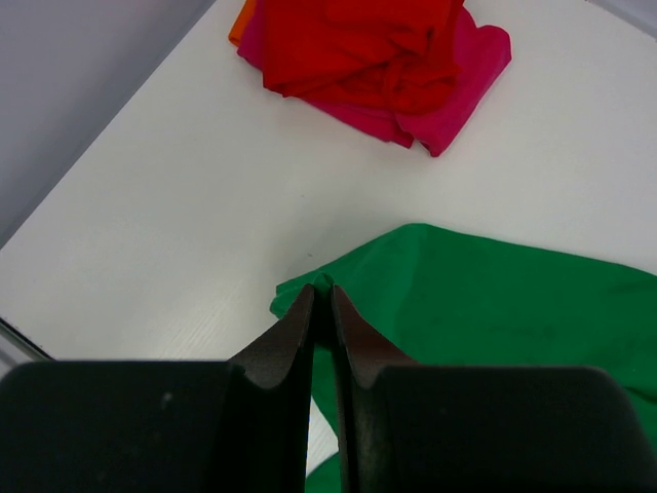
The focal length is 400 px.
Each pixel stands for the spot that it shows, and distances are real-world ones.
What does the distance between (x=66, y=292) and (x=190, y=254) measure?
0.137 meters

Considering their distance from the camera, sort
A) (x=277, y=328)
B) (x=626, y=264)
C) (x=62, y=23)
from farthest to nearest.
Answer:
1. (x=626, y=264)
2. (x=62, y=23)
3. (x=277, y=328)

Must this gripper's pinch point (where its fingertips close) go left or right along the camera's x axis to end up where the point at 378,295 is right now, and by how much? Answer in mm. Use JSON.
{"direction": "right", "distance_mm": 53}

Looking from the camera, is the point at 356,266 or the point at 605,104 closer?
the point at 356,266

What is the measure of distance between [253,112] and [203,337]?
254 millimetres

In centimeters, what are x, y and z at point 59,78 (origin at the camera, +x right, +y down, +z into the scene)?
(-27.8, -17.5, 41.0)

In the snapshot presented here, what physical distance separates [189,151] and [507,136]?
36.1 centimetres

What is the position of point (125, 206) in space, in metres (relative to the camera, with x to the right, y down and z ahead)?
(-0.223, -0.046, 0.439)

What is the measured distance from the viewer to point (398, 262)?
421 mm

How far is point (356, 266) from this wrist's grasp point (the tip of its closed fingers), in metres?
0.279

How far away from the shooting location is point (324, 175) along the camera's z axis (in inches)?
17.58

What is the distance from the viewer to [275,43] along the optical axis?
0.389m

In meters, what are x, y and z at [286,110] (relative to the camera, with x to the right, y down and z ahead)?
(-0.049, -0.158, 0.460)

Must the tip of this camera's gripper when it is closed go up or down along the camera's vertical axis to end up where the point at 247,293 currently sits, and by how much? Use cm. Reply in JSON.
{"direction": "down", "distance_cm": 2.8}

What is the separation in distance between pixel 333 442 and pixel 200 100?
15.68 inches

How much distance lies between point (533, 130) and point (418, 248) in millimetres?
195

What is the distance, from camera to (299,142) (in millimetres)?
453

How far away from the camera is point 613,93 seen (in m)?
0.467

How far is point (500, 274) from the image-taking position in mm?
422

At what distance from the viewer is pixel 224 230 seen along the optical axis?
435 mm

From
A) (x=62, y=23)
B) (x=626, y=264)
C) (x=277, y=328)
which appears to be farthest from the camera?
(x=626, y=264)

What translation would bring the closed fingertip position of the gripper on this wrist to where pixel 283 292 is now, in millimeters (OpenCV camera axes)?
(-44, 27, 271)

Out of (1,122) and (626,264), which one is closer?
(1,122)

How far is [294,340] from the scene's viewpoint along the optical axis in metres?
0.095

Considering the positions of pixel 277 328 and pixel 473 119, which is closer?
pixel 277 328

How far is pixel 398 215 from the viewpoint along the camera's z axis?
0.439 metres

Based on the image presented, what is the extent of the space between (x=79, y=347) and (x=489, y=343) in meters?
0.421
